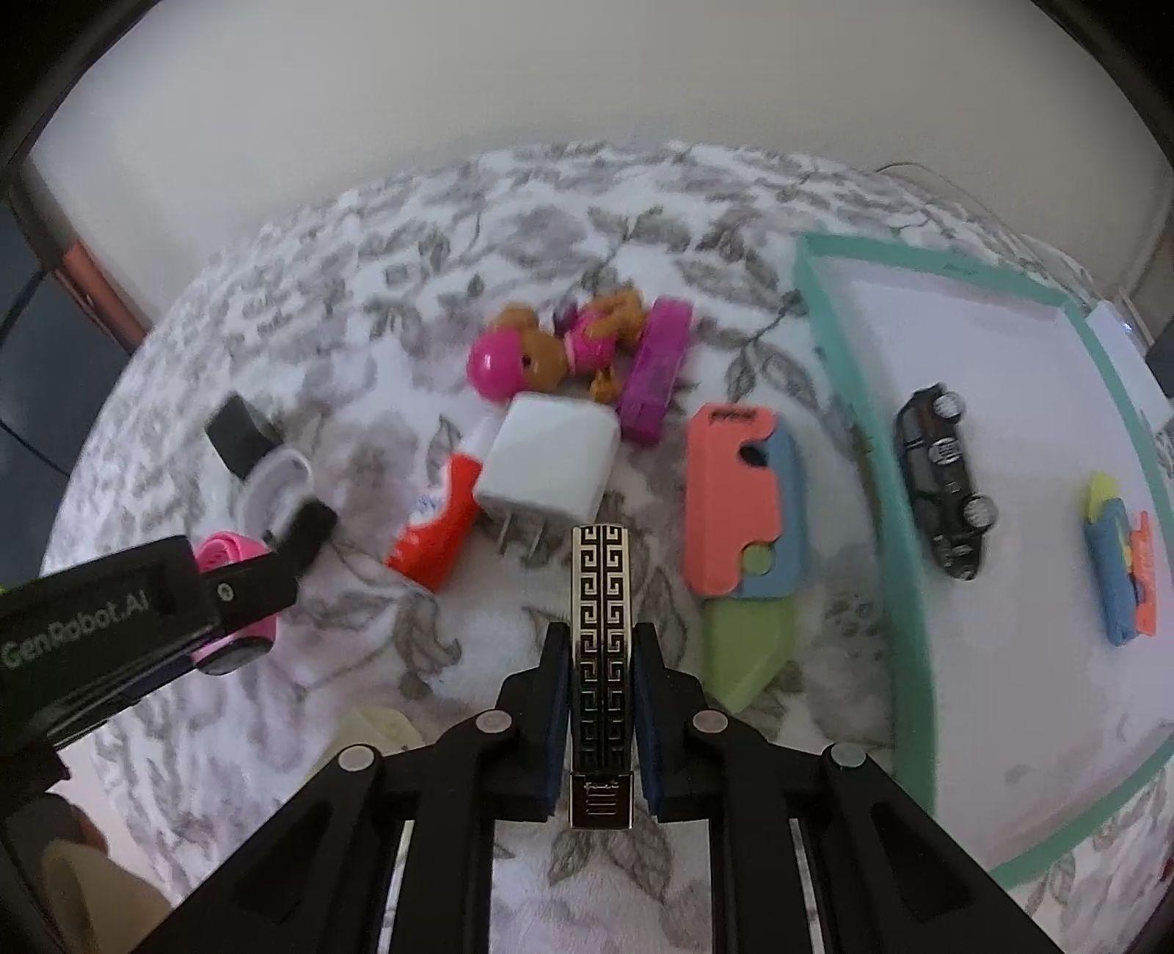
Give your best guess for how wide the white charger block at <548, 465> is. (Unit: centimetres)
Around 4.2 centimetres.
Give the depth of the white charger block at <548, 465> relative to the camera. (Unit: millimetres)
Around 150 millimetres.
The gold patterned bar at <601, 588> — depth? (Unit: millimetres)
Around 112 millimetres.
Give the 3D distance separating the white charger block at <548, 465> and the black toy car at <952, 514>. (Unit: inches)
Around 5.5 inches.
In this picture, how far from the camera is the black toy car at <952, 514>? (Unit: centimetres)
Around 11.5 centimetres.
